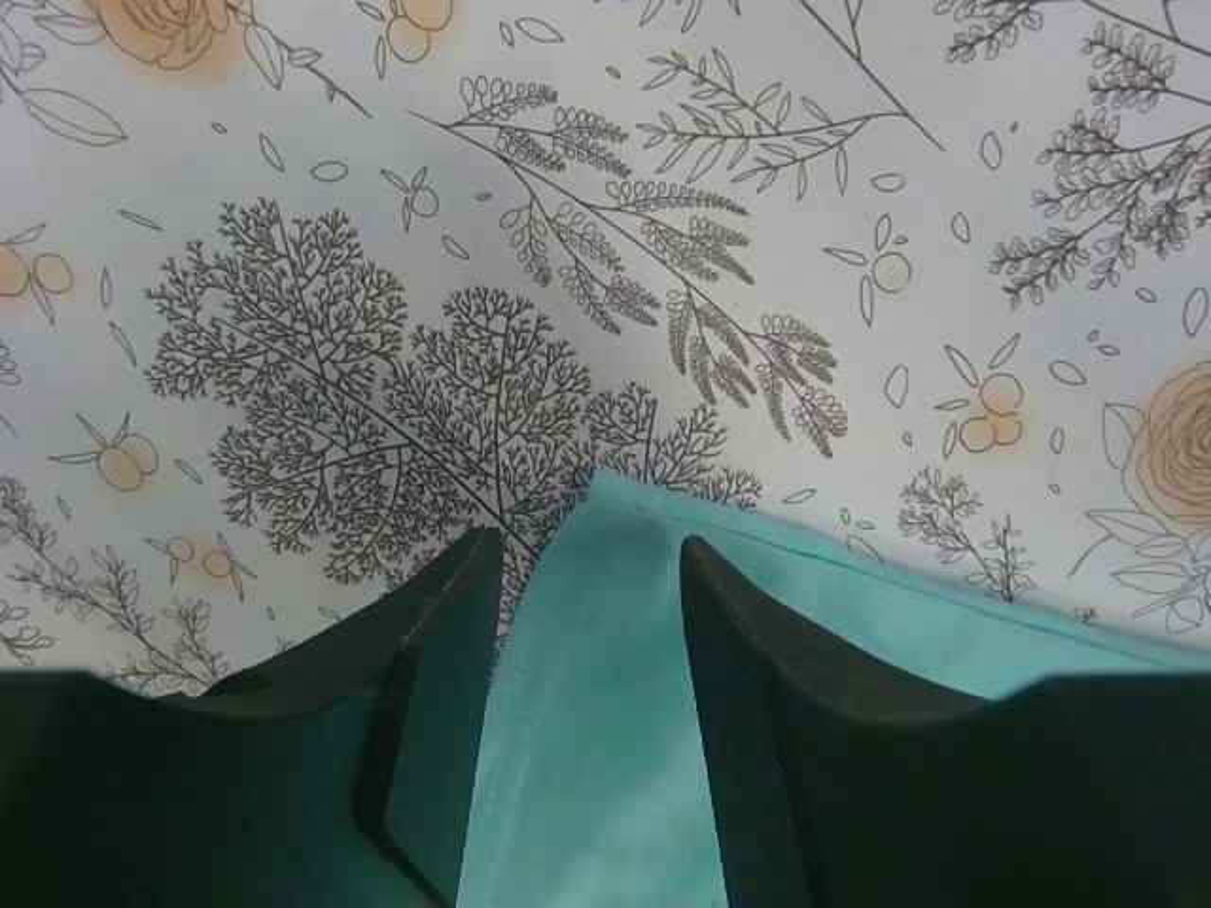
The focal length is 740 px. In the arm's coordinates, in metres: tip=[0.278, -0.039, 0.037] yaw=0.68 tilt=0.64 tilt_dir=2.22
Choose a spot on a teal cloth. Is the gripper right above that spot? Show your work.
Teal cloth: pixel (591, 814)
Where the gripper would land: (582, 521)
Error right in the image ≈ 0.002 m
Error up in the image ≈ -0.074 m
Image right, in the arm's axes = (cos(yaw), sin(yaw)) = (cos(0.68), sin(0.68)) = (0.778, 0.629)
Image up, in the arm's axes = (-sin(yaw), cos(yaw)) = (-0.629, 0.778)
Move = error right · image right + error up · image up = 0.002 · (0.778, 0.629) + (-0.074) · (-0.629, 0.778) = (0.048, -0.056) m
New position = tip + move = (0.278, -0.039) + (0.048, -0.056) = (0.326, -0.095) m
Distance to move = √(0.048² + (-0.056)²) = 0.074 m
Lined up (within 0.02 m)? 0.074 ≥ 0.02, so no
